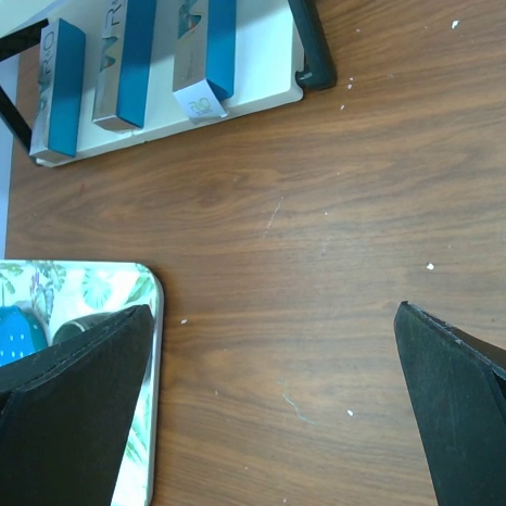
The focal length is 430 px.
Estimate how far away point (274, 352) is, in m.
0.410
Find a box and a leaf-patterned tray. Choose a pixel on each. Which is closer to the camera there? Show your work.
Box: pixel (130, 13), depth ≈ 48.3 cm
Leaf-patterned tray: pixel (63, 290), depth ≈ 61.4 cm
Depths: 48.3 < 61.4
Closer: box
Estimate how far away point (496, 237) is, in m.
0.309
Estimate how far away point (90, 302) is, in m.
0.576
